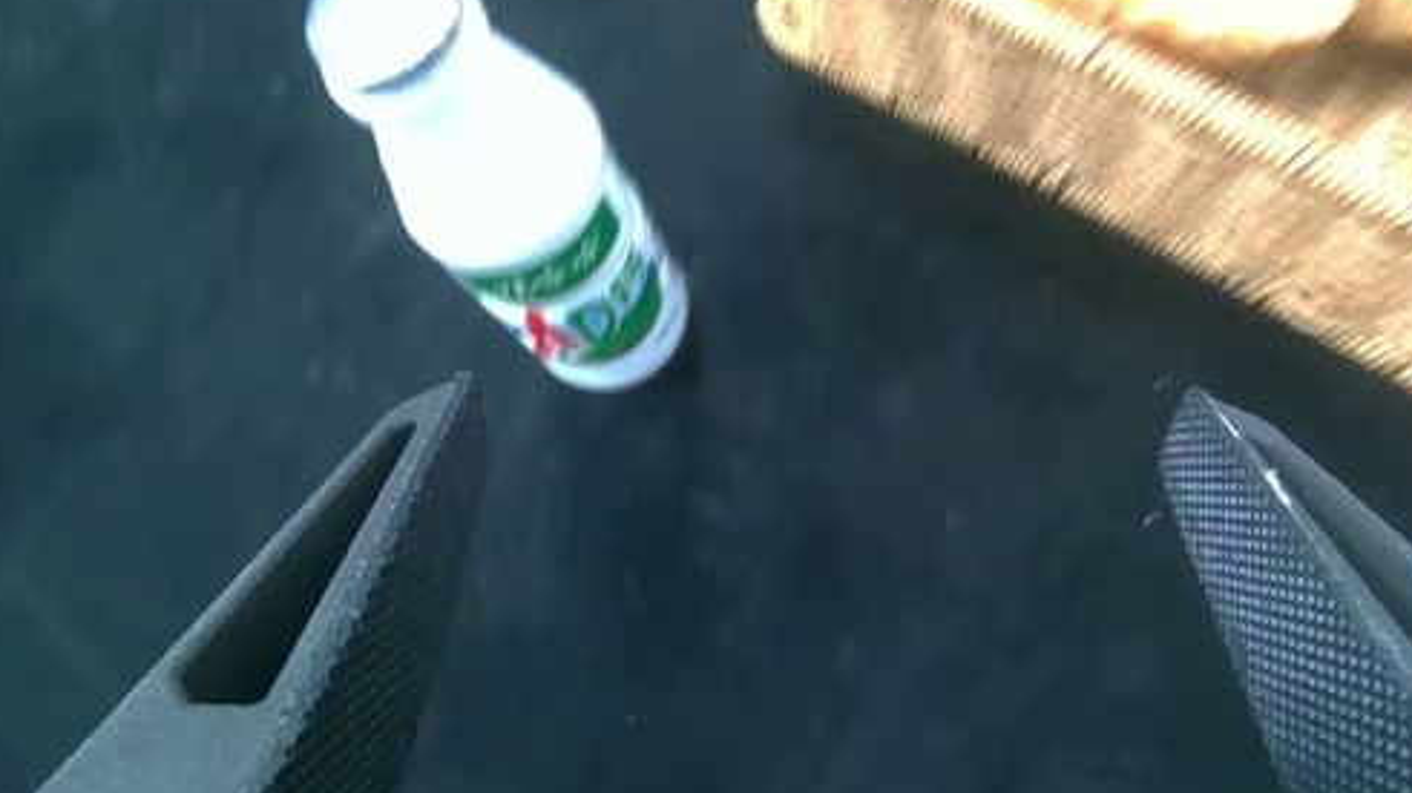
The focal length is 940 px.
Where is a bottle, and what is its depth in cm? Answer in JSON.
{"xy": [504, 199], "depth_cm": 20.8}
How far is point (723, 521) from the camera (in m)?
0.286
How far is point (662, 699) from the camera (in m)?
0.273
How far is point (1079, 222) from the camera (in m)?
0.294
